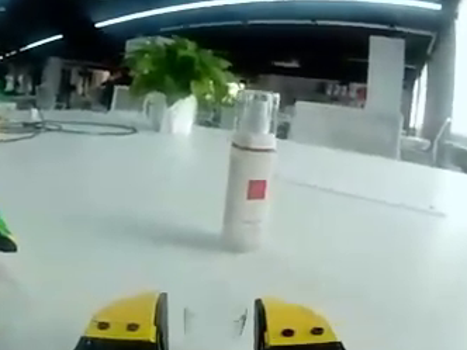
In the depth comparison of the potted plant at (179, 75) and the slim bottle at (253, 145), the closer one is the slim bottle.
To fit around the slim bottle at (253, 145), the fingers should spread 3.1 centimetres.
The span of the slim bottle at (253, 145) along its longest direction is 12.4 centimetres.
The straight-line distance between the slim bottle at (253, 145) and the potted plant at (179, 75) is 68.2 centimetres.
